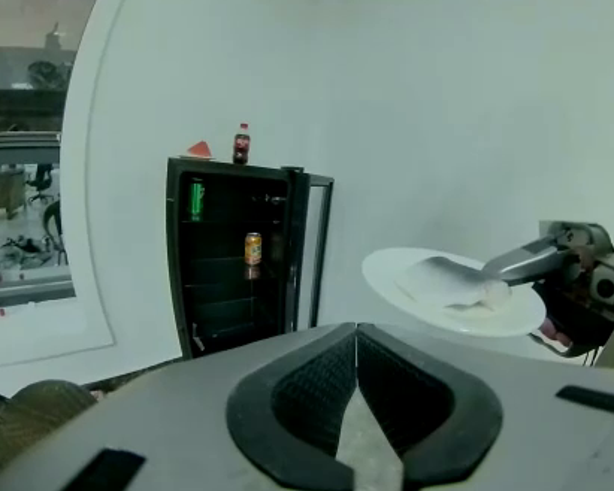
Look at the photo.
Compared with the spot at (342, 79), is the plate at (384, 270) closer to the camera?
Yes.
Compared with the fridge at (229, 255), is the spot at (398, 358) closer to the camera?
Yes.
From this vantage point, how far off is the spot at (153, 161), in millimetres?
The camera is 707 millimetres from the spot at (153, 161).
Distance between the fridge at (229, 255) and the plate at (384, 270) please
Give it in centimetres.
Roughly 82.4 centimetres in a straight line.
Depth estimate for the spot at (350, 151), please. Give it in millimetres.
Roughly 901 millimetres.
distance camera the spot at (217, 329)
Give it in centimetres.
Depth: 101.1 centimetres.
